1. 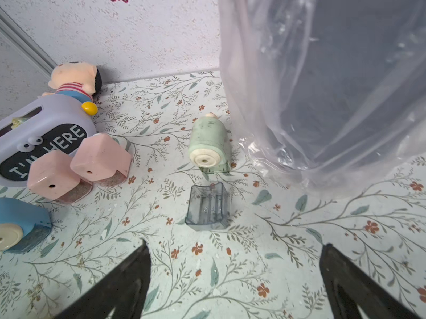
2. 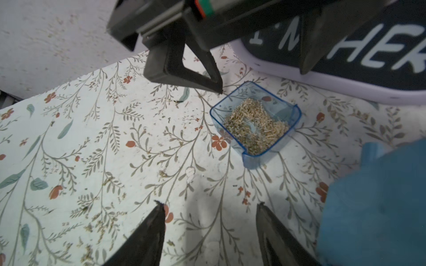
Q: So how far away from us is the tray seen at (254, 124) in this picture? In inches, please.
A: 5.7 inches
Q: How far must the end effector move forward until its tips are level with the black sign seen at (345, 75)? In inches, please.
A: 2.7 inches
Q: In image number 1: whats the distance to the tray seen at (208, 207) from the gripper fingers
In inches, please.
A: 8.5 inches
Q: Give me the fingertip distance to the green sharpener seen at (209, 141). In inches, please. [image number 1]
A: 7.3 inches
